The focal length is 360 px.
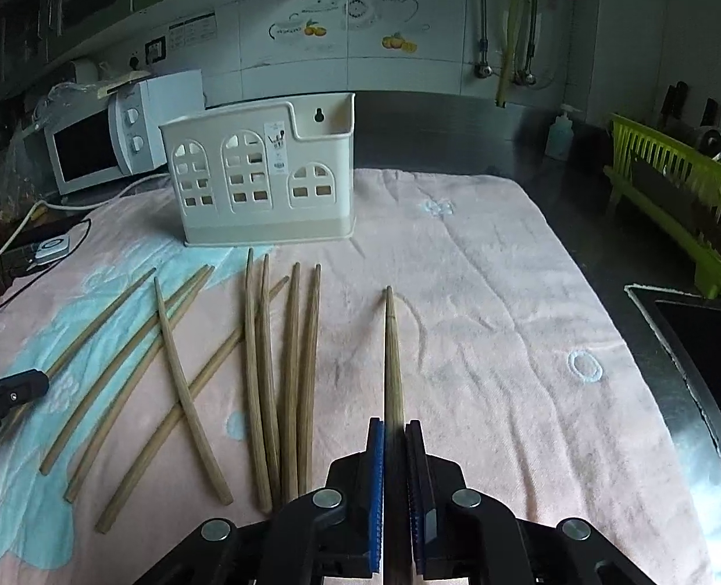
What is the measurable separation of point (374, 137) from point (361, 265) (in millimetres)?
677

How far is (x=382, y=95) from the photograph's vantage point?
0.946 meters

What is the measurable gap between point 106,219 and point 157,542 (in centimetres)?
56.3

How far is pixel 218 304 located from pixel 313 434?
0.498 feet

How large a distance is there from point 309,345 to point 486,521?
181 millimetres

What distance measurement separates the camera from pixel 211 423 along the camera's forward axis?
0.190 m

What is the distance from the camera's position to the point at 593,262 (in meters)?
0.364

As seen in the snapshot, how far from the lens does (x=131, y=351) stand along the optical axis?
9.46 inches

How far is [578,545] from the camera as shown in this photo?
0.151ft

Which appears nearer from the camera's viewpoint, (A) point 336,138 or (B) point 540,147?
(A) point 336,138

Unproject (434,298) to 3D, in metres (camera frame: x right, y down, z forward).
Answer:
(0.057, 0.005, 0.275)

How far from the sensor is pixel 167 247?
1.249 feet

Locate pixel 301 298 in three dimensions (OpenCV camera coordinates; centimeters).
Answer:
(-4.7, 0.4, 28.2)

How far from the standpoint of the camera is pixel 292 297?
0.277 meters

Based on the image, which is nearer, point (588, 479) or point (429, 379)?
point (588, 479)

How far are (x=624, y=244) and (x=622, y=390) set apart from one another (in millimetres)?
332

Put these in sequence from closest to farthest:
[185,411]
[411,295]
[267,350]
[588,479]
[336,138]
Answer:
[588,479], [185,411], [267,350], [411,295], [336,138]

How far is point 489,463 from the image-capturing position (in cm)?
16.3

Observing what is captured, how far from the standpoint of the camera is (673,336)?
258 mm

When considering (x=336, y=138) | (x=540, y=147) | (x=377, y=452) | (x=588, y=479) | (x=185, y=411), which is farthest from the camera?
(x=540, y=147)

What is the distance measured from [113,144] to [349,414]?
924 millimetres

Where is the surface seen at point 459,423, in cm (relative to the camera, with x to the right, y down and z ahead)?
(5.5, 7.3, 18.5)

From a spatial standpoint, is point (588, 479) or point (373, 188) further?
point (373, 188)
